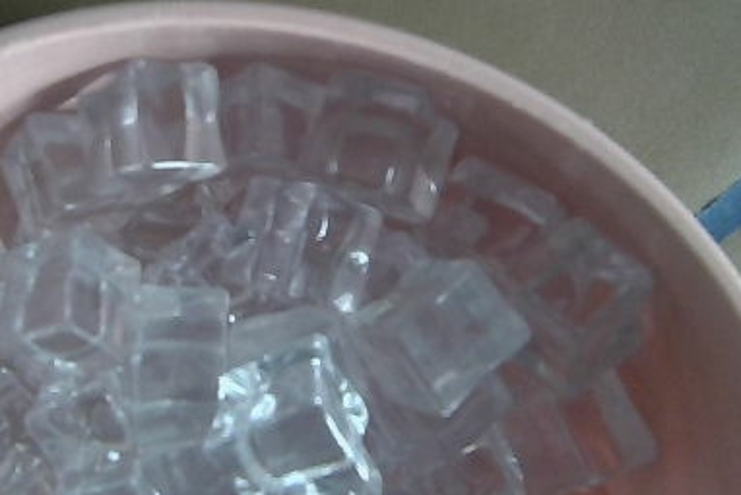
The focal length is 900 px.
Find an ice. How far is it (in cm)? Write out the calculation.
Position in the image: (381, 140)
Edges: (319, 116), (445, 168)
Span in pixels = √((445 - 319)² + (168 - 116)²) = 136 px
True span ≈ 2.7 cm
Distance from the camera = focal length × true span / span in pixels = 900 × 2.7 / 136 = 17.9 cm
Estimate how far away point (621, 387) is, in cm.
19.0
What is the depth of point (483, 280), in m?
0.17
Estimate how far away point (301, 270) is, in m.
0.18
